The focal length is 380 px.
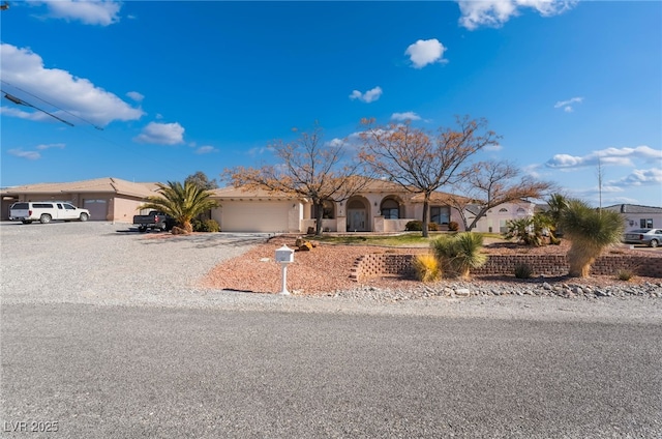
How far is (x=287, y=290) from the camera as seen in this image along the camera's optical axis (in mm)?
11000

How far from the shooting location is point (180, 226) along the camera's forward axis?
24.1 metres

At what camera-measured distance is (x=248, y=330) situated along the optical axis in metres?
6.27

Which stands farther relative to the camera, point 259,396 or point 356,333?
point 356,333

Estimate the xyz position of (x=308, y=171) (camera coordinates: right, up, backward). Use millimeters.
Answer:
(-1372, 2967, -23297)

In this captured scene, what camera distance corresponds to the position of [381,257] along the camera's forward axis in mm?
15836

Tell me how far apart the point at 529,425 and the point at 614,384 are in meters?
1.58

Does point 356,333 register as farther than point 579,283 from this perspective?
No

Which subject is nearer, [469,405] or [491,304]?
[469,405]

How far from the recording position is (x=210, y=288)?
11.2 m

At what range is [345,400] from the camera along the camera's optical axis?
3705 mm

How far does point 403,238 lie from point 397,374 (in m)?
17.9

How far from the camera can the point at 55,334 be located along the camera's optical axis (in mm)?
5910

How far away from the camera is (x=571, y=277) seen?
13.0m

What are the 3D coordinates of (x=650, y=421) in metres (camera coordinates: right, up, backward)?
(2.81, -1.78, -3.33)

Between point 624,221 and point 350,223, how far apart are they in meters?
22.6

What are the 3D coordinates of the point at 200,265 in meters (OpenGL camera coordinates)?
(-4.94, -1.74, -14.27)

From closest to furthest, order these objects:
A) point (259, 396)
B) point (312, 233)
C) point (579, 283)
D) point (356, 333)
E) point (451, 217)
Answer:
point (259, 396), point (356, 333), point (579, 283), point (312, 233), point (451, 217)

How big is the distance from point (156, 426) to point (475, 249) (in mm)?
12445

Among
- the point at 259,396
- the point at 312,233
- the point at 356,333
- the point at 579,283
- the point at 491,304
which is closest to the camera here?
the point at 259,396

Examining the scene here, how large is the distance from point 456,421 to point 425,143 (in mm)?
20590

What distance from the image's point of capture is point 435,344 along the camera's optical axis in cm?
553

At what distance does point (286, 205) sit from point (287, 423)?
26676 millimetres
